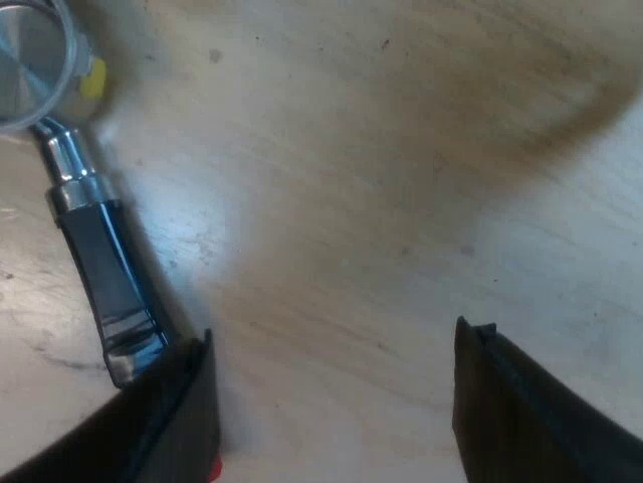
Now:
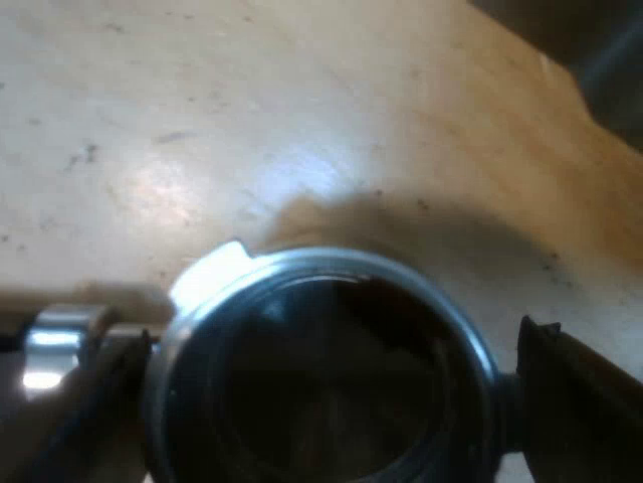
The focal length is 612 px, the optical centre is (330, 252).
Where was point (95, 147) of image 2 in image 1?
out of view
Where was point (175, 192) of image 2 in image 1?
out of view
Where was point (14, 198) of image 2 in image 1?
out of view
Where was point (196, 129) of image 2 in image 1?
out of view
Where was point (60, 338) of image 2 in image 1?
out of view
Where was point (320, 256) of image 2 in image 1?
out of view
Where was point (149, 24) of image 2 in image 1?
out of view
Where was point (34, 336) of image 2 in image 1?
out of view
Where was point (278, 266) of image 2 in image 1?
out of view
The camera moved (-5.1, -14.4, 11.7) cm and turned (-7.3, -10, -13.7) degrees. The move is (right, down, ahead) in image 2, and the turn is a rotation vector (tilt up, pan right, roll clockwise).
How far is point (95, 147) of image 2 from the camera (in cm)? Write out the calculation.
Same point in image 1: out of view, so can't triangulate
Depth by eye ≈ 13.5 cm
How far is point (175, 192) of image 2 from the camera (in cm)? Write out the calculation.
Same point in image 1: out of view, so can't triangulate
Depth by eye ≈ 13.5 cm
